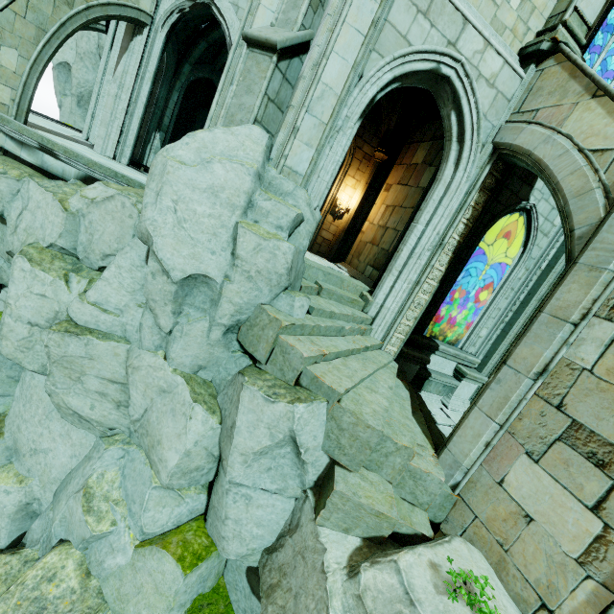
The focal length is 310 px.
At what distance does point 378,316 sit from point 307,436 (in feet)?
13.4

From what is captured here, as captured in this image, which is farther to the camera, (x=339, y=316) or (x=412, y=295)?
(x=412, y=295)

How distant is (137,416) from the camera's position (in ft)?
20.0

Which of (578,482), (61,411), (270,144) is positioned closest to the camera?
(578,482)

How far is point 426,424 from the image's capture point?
6949 millimetres

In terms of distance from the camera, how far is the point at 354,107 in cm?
575

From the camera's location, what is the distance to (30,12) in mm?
7594

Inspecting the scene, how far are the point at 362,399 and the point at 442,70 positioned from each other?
643 centimetres

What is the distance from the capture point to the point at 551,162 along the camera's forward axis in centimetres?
545

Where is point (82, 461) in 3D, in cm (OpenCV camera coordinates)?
(-498, 345, 683)

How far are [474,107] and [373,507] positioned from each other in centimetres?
771

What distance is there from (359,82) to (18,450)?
11.2m

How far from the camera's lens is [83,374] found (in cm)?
617

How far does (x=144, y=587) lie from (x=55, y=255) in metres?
6.94

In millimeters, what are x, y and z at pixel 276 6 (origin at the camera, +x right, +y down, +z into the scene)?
(-571, -5683, 5801)

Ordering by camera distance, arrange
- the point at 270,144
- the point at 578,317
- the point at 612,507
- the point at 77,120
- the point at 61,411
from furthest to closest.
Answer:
the point at 77,120 > the point at 61,411 > the point at 270,144 > the point at 578,317 > the point at 612,507

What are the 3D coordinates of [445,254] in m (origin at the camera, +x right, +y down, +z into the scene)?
(3.34, -1.26, 7.39)

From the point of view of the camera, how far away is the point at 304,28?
5496mm

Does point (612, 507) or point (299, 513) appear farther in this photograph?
point (299, 513)

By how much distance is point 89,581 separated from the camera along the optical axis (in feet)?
19.4

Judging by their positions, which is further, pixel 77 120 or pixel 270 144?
pixel 77 120

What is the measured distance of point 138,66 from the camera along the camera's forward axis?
9984mm

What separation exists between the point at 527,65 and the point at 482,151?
183cm
